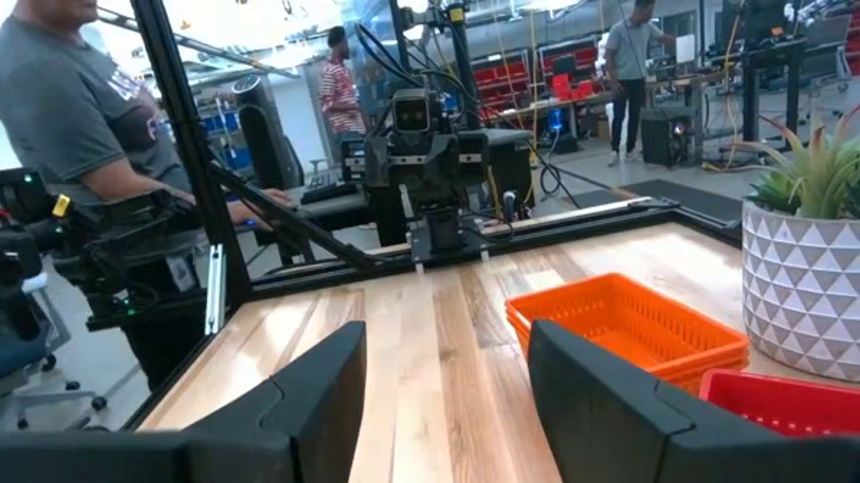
- how to center the jaws on the red basket seen at x=800, y=408? left or right, up or down, how much
(in millimetres)
= right 221, down 119
- is the orange basket seen at x=606, y=308 more right than the gripper fingers
Return a boolean.
= true
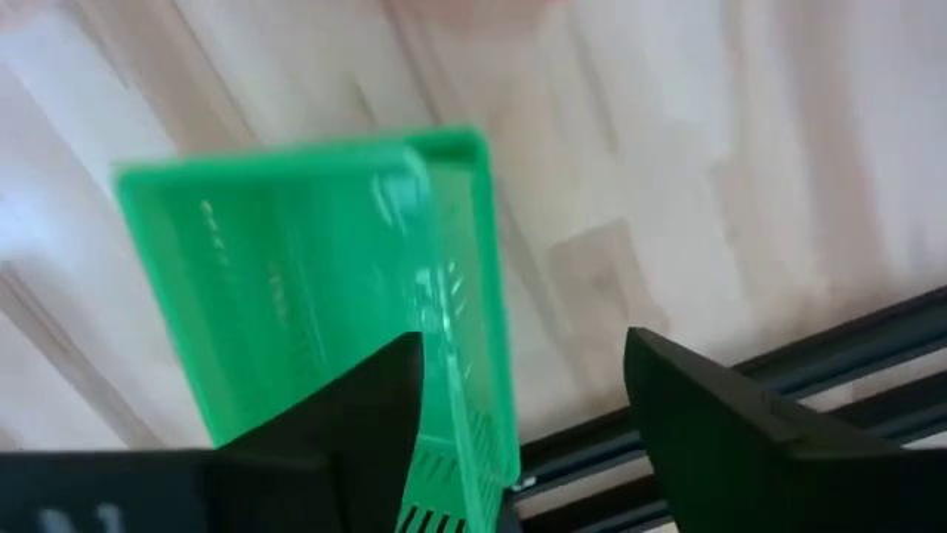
- is the green basket seen at x=317, y=246 more right than the gripper fingers
Return a boolean.
= false
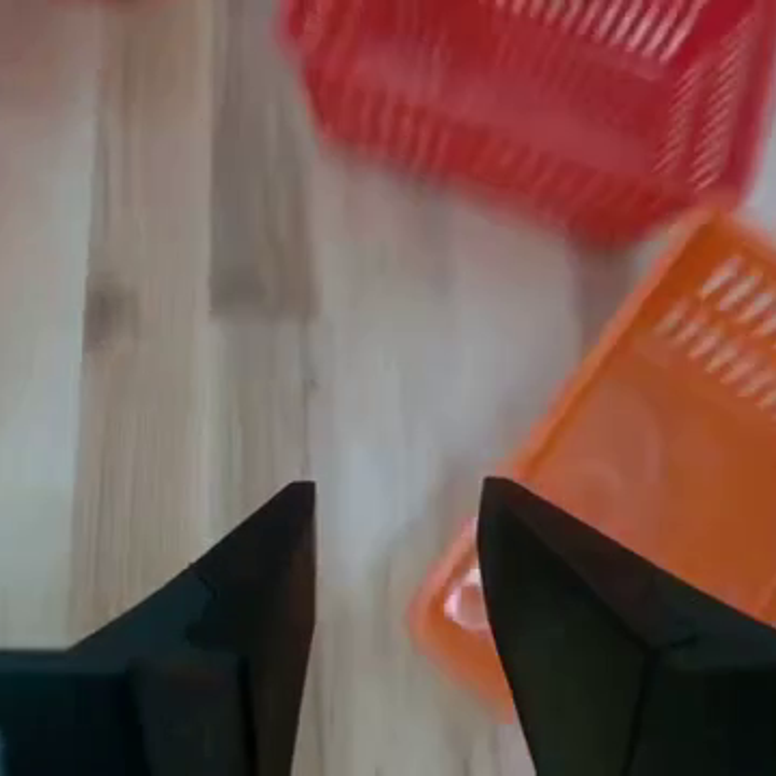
- is the orange basket seen at x=770, y=442 more right than the gripper fingers
Return a boolean.
= true
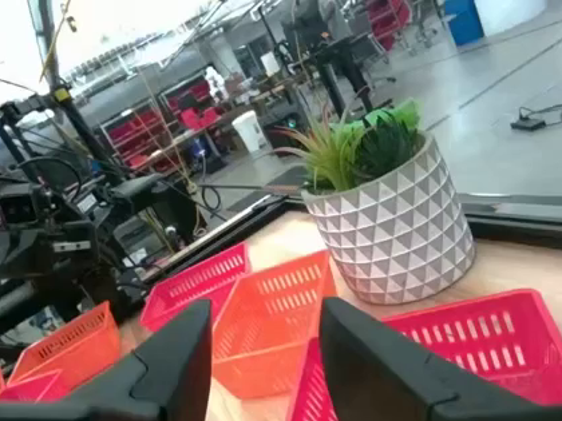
- is the orange basket seen at x=266, y=326 more right than the gripper fingers
Return a boolean.
= true
